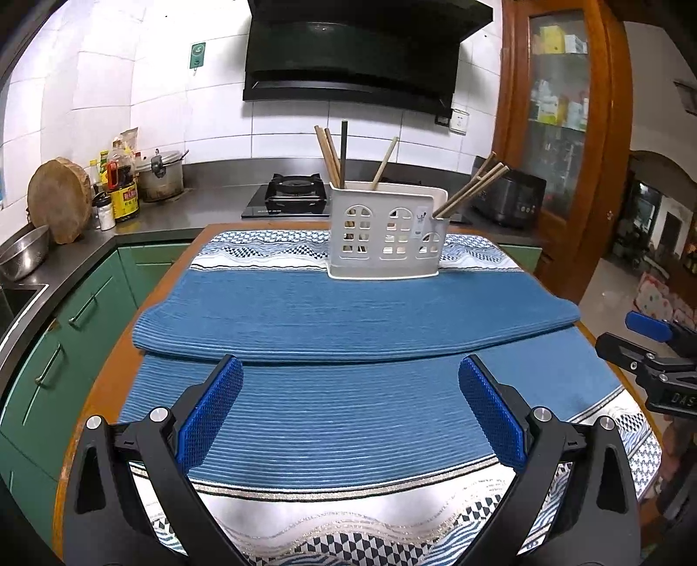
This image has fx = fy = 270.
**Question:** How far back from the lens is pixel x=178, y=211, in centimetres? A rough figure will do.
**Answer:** Its depth is about 74 centimetres.

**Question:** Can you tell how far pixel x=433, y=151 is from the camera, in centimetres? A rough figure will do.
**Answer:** Its depth is about 113 centimetres.

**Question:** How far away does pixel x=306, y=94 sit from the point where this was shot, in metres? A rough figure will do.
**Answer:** Depth: 0.88 metres.

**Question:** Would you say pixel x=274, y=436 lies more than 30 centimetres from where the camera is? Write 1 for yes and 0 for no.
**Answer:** 0

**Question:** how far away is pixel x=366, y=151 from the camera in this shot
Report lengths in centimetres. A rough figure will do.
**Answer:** Depth: 110 centimetres.

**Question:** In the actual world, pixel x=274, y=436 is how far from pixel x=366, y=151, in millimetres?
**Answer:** About 1154 millimetres, straight-line.

